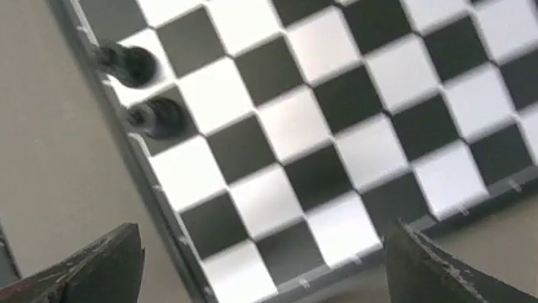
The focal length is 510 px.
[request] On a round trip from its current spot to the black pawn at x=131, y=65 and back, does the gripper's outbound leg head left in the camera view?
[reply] yes
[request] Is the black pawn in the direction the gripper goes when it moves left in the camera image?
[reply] yes
